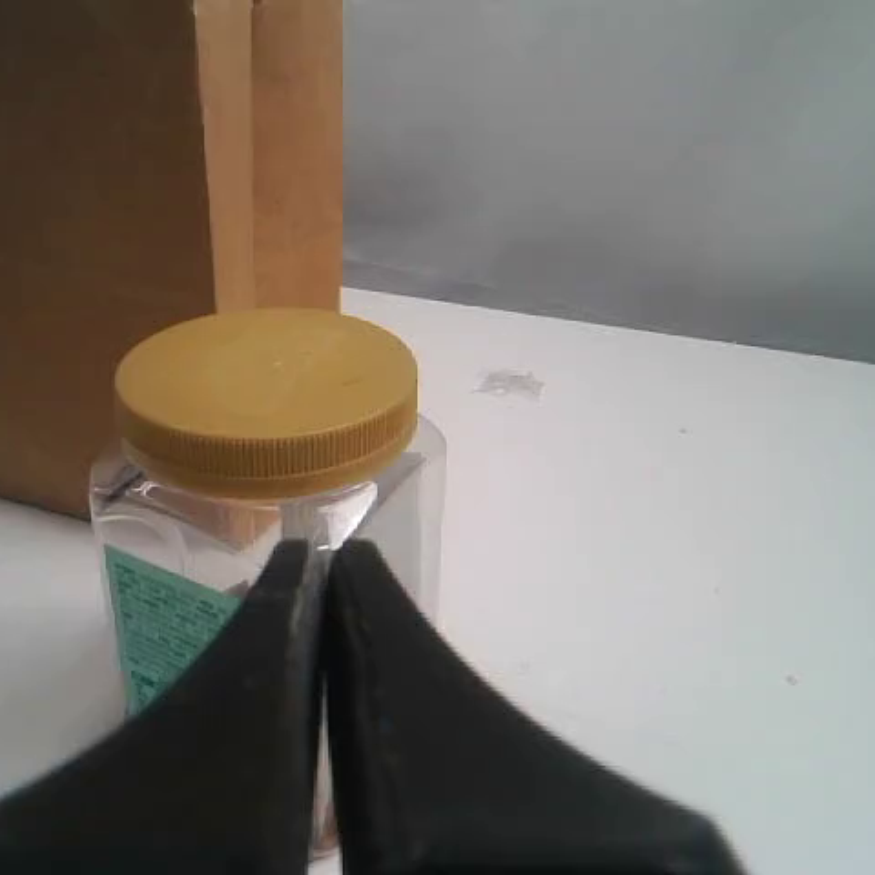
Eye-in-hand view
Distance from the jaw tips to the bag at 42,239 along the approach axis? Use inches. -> 11.9 inches.
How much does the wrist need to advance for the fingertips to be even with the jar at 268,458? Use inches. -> About 4.6 inches.
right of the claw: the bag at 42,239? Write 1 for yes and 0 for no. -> 0
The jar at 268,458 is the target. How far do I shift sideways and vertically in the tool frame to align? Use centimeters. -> Shift 1.1 centimeters to the left and 2.3 centimeters down.
